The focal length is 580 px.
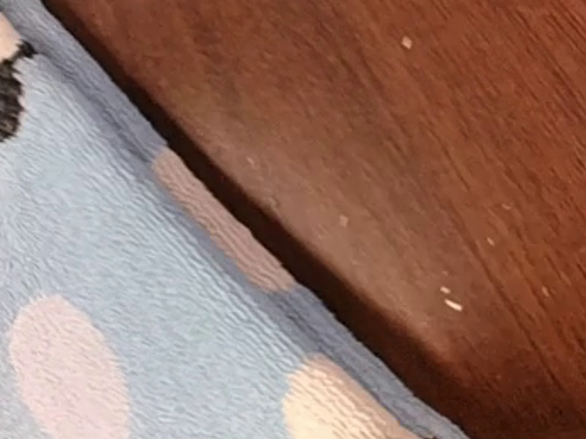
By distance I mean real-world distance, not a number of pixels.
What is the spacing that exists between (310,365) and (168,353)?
37 mm

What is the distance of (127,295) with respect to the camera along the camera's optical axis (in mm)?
137

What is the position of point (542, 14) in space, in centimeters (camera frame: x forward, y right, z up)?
(10.1, 4.9, 4.1)

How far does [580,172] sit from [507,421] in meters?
0.053

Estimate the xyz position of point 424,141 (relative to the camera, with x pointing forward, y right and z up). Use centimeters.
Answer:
(11.3, 2.6, 1.6)

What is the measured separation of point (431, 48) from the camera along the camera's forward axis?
112mm

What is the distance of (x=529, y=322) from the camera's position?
106 mm

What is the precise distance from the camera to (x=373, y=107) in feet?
0.386

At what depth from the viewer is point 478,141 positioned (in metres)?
0.109

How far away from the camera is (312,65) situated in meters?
0.123

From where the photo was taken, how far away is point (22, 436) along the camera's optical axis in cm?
16.2

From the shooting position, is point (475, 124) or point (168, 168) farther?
point (168, 168)

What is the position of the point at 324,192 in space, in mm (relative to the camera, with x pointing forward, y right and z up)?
(123, 7, 6)

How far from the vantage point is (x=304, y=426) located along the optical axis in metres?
0.119

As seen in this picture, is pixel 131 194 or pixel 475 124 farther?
pixel 131 194

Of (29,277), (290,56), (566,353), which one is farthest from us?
(29,277)

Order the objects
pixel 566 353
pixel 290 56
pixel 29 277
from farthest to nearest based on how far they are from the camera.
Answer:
1. pixel 29 277
2. pixel 290 56
3. pixel 566 353

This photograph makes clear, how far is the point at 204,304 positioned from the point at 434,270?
5.1cm

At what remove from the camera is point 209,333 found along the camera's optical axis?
5.04 inches

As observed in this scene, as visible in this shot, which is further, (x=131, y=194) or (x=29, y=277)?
(x=29, y=277)

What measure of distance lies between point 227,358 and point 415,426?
0.044 metres

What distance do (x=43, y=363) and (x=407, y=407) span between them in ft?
0.347

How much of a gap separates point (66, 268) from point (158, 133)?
4.4cm
